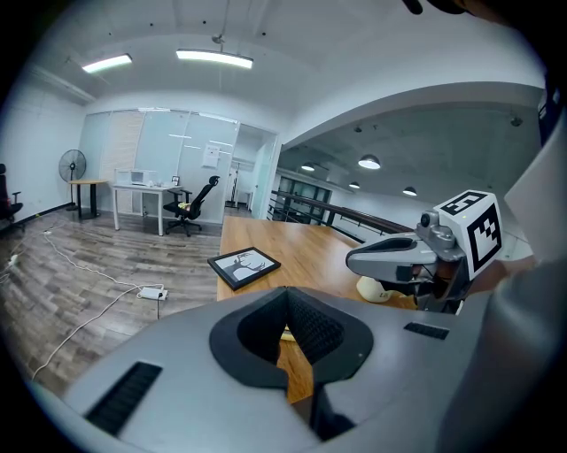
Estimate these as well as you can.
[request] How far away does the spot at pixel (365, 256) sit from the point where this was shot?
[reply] 0.14 metres.
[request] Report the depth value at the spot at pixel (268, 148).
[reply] 3.42 metres.
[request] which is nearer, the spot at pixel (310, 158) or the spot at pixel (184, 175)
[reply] The spot at pixel (184, 175).
